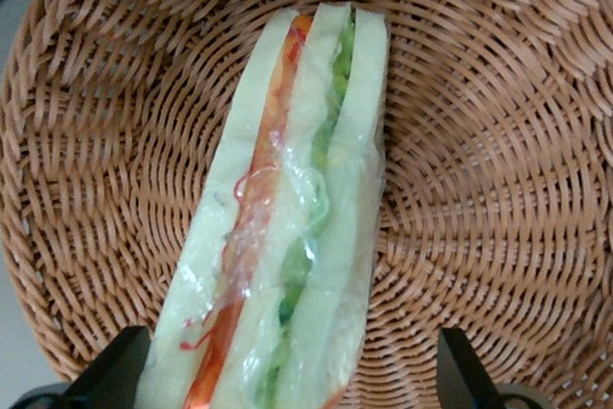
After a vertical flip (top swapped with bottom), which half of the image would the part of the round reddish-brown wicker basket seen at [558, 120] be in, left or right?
Right
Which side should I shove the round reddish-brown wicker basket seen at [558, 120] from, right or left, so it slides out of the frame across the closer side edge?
Left
